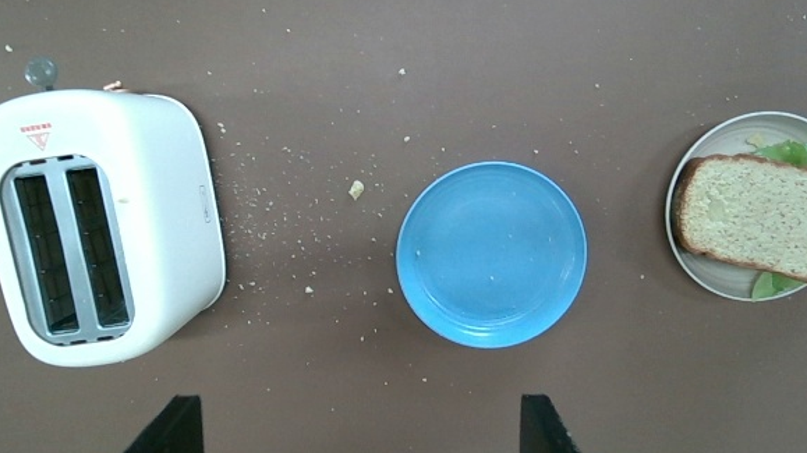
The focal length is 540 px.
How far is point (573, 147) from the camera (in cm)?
57.1
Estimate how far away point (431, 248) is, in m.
0.577
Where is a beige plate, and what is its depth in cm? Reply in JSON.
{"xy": [717, 276], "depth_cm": 57.7}
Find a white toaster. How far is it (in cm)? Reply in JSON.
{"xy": [94, 222], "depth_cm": 43.8}
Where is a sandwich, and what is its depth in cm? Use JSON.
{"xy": [760, 216], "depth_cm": 52.3}
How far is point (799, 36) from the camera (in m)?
0.555
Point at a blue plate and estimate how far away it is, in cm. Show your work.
Pixel: (494, 254)
Edges: (396, 255), (587, 255)
Apparent size = 587 - 396 = 191 px
Physical size: about 20.0 cm
Distance = focal length * physical size / apparent size = 540 * 20.0 / 191 = 56.5 cm
